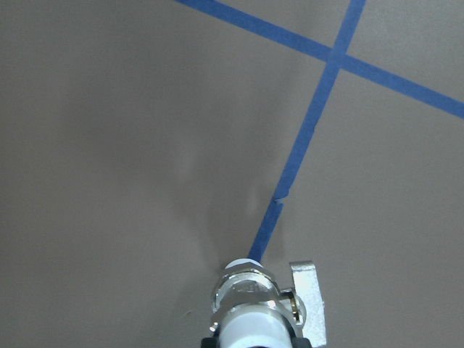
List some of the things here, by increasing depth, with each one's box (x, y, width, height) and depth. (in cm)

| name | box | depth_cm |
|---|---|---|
| blue tape | [176, 0, 155, 62] | 22.7 |
| blue tape | [341, 56, 123, 63] | 23.1 |
| blue tape | [248, 0, 117, 261] | 23.4 |

